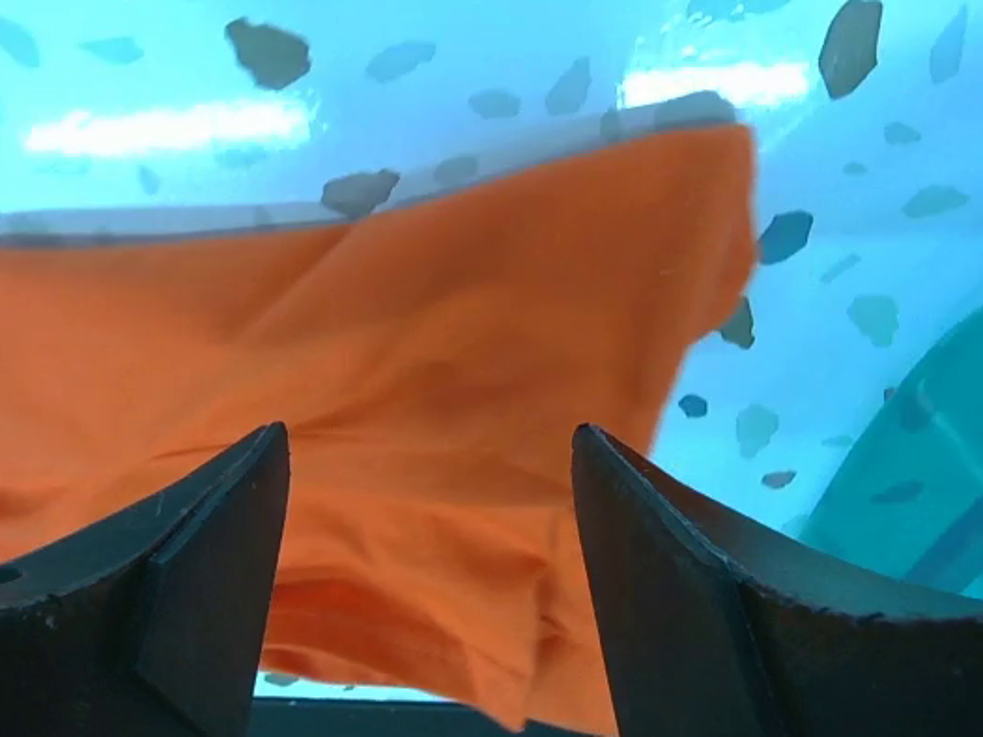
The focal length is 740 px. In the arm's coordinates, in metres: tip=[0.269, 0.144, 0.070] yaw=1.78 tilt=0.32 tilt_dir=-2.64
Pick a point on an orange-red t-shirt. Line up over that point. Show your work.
Orange-red t-shirt: pixel (346, 307)
Where the gripper would land: (450, 310)
Error right in the image ≈ -0.028 m
Error up in the image ≈ 0.000 m
Image right, in the arm's axes = (cos(yaw), sin(yaw)) = (cos(1.78), sin(1.78)) = (-0.208, 0.978)
Image up, in the arm's axes = (-sin(yaw), cos(yaw)) = (-0.978, -0.208)
Move = error right * image right + error up * image up = -0.028 * (-0.208, 0.978) + 0.000 * (-0.978, -0.208) = (0.006, -0.027) m
Goal = tip + move = (0.269, 0.144) + (0.006, -0.027) = (0.275, 0.117) m
Length of the move = sqrt(0.006^2 + (-0.027)^2) = 0.028 m
Lined up to begin with (within 0.02 m)? 0.028 >= 0.02, so no
